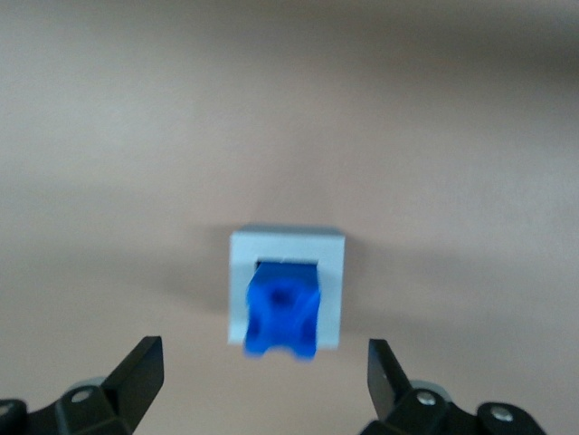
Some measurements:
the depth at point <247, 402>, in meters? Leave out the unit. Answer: 0.38
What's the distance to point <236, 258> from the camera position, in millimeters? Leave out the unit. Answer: 287
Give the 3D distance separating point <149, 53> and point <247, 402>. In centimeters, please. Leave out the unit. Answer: 38
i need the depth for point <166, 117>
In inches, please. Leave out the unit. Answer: 14
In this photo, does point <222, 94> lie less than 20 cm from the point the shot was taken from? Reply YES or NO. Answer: NO
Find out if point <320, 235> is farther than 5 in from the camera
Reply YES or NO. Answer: YES
